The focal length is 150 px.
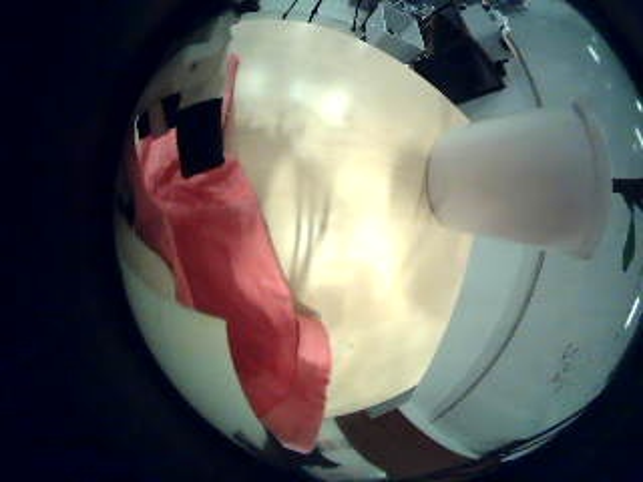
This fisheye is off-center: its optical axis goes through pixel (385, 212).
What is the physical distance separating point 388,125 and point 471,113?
3.194ft

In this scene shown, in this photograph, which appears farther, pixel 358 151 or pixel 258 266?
pixel 358 151

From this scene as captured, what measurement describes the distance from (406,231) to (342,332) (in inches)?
6.22

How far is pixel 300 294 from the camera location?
0.129 meters

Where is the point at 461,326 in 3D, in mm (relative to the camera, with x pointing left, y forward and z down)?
(-409, 637, 620)

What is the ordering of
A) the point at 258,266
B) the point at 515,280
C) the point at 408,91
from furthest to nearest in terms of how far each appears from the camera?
1. the point at 515,280
2. the point at 408,91
3. the point at 258,266

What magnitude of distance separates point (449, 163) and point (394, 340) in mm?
290

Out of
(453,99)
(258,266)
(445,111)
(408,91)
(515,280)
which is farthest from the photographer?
(453,99)

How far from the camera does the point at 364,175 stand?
6.12 inches

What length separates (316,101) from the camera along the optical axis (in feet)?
0.387

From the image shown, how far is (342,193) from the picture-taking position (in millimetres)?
145

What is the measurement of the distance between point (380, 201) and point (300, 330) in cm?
15.1

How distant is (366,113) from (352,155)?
5.3 cm

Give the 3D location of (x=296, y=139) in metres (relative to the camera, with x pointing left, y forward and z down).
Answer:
(0.081, 0.115, -0.066)

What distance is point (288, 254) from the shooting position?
121 millimetres

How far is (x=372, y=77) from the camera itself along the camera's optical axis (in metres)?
0.145

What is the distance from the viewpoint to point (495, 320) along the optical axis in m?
0.516

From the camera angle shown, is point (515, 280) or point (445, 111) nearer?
point (445, 111)

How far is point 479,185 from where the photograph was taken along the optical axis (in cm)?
13.8

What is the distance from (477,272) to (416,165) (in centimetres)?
69.6

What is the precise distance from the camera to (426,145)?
0.658 feet

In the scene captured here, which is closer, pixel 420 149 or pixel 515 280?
pixel 420 149

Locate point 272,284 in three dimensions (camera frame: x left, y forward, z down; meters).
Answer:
(0.095, 0.100, 0.060)
